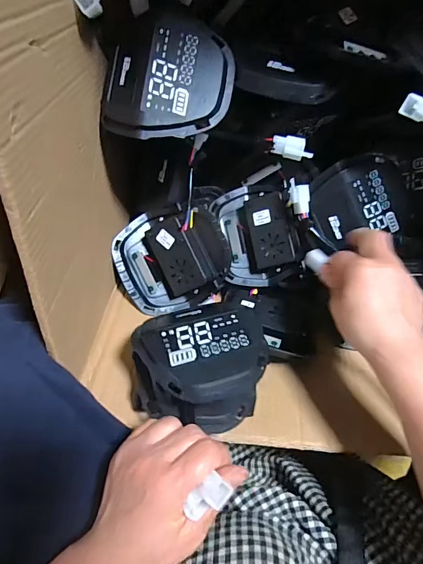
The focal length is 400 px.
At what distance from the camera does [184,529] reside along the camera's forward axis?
0.289 m

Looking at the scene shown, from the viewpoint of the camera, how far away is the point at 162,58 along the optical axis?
0.371m

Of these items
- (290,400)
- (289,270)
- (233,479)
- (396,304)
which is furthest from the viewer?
(289,270)

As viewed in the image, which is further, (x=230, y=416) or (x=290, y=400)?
(x=290, y=400)

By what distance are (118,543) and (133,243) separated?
311 millimetres

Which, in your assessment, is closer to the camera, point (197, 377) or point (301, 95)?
point (197, 377)

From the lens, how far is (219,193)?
510 mm

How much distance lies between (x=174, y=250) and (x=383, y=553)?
13.90 inches

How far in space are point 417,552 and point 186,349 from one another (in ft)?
0.814

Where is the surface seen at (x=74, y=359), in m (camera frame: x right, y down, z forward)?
(-0.130, 0.073, 0.386)

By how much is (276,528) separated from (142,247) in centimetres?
32.3

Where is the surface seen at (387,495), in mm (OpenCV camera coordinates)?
(161, 195, 372)

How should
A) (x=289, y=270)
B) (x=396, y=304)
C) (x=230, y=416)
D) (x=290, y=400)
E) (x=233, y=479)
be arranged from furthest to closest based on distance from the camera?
(x=289, y=270)
(x=290, y=400)
(x=230, y=416)
(x=396, y=304)
(x=233, y=479)

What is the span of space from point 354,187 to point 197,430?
0.996 ft

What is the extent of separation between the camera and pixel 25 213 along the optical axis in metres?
0.264

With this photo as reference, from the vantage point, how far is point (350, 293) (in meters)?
0.352

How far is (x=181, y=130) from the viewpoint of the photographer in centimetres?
38.0

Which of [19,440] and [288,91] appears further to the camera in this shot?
[288,91]

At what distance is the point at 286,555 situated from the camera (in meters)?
0.296

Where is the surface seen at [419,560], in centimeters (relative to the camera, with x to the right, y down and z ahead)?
(16.5, 22.0, 32.3)

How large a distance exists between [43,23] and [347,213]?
1.104ft

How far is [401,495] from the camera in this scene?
36.5cm

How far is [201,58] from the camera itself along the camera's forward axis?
0.376 m
